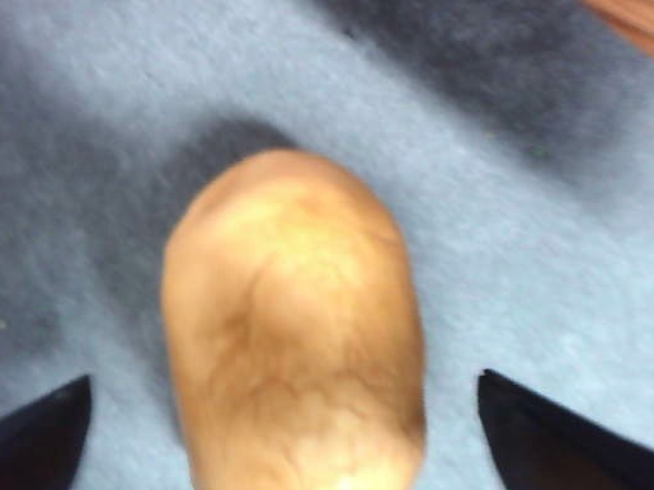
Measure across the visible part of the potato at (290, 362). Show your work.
Physical size ~ 5.4 cm
Edge pixels: (170, 378), (423, 345)
Apparent size = sqrt((423 - 170)**2 + (378 - 345)**2) = 255 px
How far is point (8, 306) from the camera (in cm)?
15.0
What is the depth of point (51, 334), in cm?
15.2
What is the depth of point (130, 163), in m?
0.15
